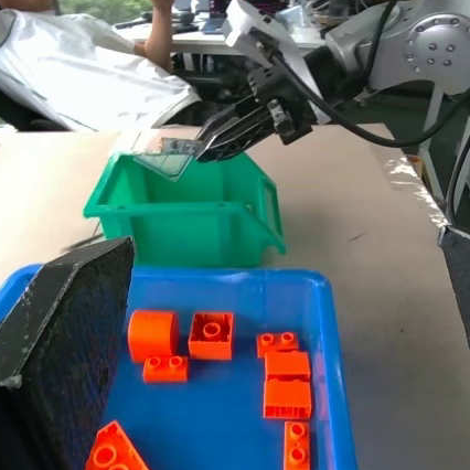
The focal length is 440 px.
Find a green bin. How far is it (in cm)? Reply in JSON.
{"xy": [213, 217], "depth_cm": 34.3}
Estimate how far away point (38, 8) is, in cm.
96.7
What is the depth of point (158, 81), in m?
0.98
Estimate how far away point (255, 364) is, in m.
0.30
